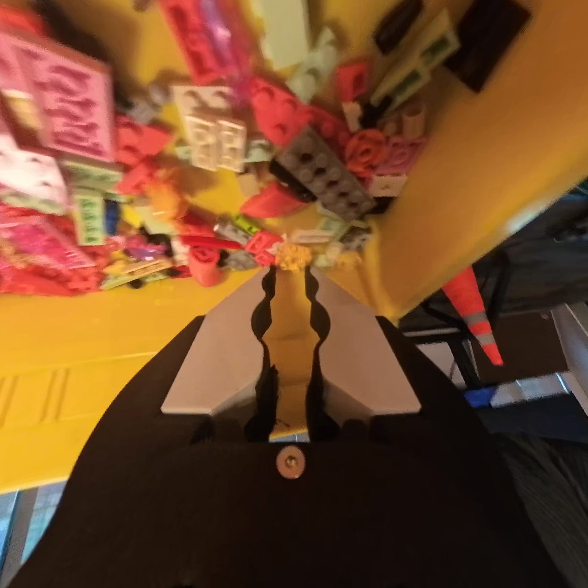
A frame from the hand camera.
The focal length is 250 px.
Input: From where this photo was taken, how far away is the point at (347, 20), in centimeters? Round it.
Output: 6 cm
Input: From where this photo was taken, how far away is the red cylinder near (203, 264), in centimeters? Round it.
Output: 13 cm
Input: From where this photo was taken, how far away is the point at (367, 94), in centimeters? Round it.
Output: 8 cm
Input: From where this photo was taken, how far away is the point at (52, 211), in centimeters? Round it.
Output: 10 cm
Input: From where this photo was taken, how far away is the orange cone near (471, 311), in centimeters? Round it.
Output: 140 cm
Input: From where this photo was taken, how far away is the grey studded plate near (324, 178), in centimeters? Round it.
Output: 10 cm
